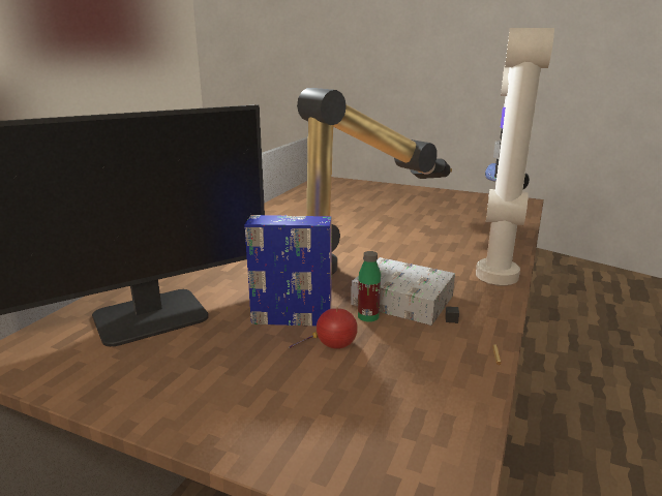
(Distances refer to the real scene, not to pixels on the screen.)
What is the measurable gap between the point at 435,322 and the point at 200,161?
2.004 ft

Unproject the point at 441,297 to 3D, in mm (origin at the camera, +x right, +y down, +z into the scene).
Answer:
(242, 108, 1108)

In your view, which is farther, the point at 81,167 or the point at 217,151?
the point at 217,151

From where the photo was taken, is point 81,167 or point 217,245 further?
point 217,245

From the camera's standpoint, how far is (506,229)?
1.227m

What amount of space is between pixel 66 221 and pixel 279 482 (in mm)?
628

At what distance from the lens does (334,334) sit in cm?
96.0

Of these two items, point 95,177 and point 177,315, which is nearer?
point 95,177

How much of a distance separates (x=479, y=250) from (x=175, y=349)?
90.9 centimetres

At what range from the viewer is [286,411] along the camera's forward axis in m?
0.828

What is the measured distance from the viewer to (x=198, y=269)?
113.5 cm

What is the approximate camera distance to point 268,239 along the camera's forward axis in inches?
39.79

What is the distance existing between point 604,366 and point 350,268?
1621 mm

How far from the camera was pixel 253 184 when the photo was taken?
1141mm

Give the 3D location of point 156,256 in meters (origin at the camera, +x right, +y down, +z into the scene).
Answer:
(-0.372, 0.019, 1.073)

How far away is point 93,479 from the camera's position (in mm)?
1325

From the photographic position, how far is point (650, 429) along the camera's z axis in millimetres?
1941

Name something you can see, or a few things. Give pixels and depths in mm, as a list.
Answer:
- box (411, 290): 1102 mm
- bottle (369, 288): 1067 mm
- monitor (125, 210): 1008 mm
